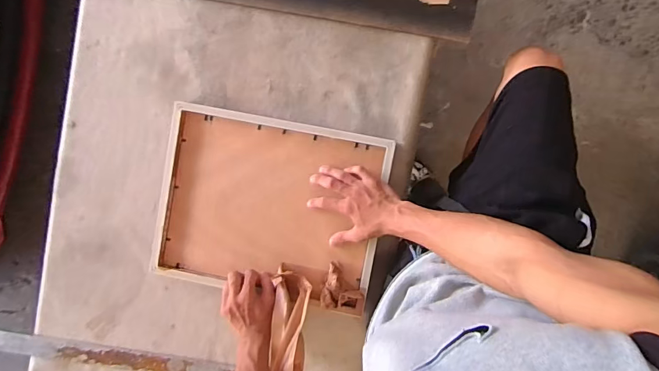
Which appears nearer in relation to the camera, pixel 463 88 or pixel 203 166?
pixel 203 166

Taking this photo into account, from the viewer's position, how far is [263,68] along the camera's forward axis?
711mm

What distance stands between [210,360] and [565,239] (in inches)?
24.51

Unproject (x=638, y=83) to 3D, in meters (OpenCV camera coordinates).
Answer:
(1.041, -0.344, 1.312)

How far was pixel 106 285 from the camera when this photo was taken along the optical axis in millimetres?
762

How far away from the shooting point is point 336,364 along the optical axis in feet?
2.334

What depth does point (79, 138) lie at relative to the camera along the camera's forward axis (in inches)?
30.05

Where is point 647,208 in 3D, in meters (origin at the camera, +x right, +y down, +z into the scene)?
(1.084, 0.078, 1.314)

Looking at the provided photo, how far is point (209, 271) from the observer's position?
2.350ft

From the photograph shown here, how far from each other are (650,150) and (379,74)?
118.9 centimetres

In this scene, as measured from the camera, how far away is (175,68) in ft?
2.428

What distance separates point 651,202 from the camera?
131.2 centimetres

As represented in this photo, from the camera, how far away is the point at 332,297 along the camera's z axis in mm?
656

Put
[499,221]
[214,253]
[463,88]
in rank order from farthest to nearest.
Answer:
[463,88] → [214,253] → [499,221]

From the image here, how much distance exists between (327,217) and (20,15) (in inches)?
47.94

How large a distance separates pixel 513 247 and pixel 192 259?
533 mm

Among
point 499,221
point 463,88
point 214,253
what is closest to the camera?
point 499,221

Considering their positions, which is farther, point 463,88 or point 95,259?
point 463,88

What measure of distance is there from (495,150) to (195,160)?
1.650ft

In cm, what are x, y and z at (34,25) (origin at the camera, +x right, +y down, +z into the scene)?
(-92.1, -50.2, 136.7)

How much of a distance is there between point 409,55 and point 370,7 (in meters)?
0.099

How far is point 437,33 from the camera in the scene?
65.8cm
